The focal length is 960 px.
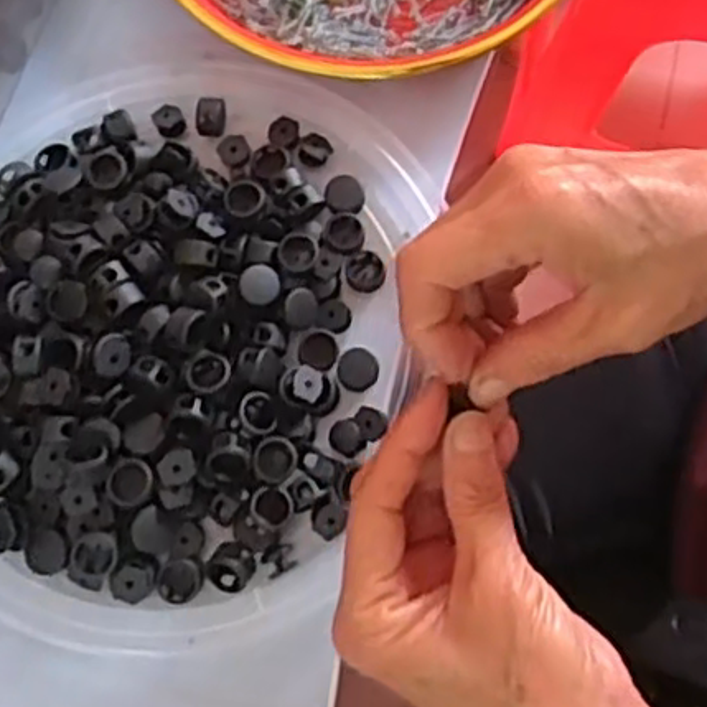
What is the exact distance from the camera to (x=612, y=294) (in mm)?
277

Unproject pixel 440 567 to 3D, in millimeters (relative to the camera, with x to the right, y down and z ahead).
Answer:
(29, 68, 327)

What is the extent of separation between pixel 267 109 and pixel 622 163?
0.619 ft

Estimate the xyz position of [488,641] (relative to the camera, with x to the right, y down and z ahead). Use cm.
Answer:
(3.9, 8.0, 28.7)

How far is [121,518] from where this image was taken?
1.242 feet

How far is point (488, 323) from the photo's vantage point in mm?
323

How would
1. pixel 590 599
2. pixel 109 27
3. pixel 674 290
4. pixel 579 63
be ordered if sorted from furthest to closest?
pixel 579 63 > pixel 590 599 > pixel 109 27 > pixel 674 290

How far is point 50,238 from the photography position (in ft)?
1.30

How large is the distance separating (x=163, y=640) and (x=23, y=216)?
180mm

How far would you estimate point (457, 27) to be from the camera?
1.375 feet

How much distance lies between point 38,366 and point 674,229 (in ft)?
0.80

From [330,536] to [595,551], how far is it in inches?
7.53

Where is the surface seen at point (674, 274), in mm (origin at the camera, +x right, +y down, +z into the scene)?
(94, -23, 275)

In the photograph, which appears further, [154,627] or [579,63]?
[579,63]

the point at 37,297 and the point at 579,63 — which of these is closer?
the point at 37,297

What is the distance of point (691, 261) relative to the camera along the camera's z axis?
0.27 metres

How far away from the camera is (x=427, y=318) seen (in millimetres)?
283

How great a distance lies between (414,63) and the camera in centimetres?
40.6

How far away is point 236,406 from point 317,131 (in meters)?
0.13

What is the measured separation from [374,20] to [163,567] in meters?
0.25

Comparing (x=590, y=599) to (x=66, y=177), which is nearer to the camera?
(x=66, y=177)

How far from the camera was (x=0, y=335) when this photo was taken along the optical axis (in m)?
0.40

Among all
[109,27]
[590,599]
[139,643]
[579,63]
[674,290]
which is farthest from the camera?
[579,63]
